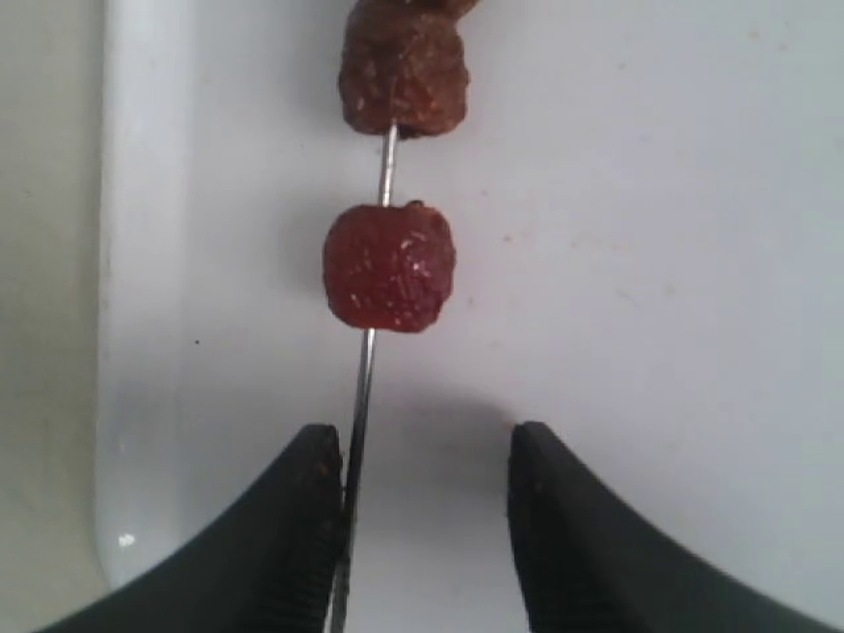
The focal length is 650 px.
Say whether I should move up or down, in my camera's view, to point at the wrinkled red-brown date at x=388, y=256. Use a full sentence. Per the wrist feed, pointing the jaws at the wrinkled red-brown date at x=388, y=256 needs a move up.
Could you work out how far sideways the hand needs to shift to line up with the wrinkled red-brown date at x=388, y=256? Use a full sentence. Seen from the wrist camera, the wrinkled red-brown date at x=388, y=256 is offset from the fingertips by 0.6 centimetres left.
